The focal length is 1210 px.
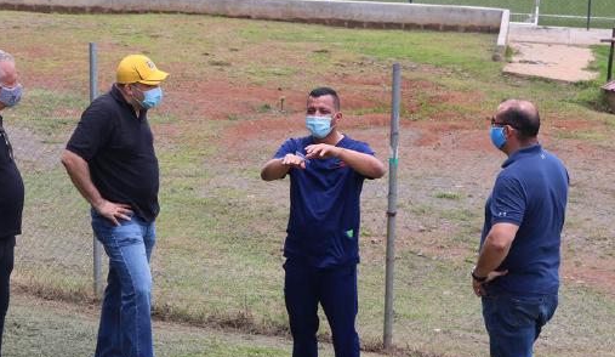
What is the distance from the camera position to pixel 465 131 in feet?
51.9

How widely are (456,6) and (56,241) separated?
48.4 ft

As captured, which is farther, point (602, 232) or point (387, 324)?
point (602, 232)

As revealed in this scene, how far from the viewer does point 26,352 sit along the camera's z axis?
745 cm

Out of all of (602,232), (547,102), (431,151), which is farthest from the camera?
(547,102)

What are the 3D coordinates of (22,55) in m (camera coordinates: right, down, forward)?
(-4.63, -2.00, 19.54)

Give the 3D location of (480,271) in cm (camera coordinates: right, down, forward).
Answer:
(87, 47, 607)

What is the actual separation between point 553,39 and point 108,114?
17.4 metres

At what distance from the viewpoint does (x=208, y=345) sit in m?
8.27

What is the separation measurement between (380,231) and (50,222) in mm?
3165

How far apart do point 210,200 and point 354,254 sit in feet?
19.3

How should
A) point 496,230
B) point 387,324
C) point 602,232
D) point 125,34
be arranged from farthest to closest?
point 125,34
point 602,232
point 387,324
point 496,230

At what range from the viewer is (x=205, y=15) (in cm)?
2419

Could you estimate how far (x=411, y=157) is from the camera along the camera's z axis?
14.6m

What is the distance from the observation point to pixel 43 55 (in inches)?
772

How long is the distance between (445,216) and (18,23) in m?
12.8

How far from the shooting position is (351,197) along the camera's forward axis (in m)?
6.72

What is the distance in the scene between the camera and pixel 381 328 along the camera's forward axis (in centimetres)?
930

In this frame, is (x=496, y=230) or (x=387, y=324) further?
(x=387, y=324)

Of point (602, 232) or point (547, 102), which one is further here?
point (547, 102)

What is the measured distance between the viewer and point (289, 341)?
29.1ft

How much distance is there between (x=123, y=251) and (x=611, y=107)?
12.1 meters

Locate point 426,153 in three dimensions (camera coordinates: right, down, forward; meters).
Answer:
(1.46, -0.31, 14.82)
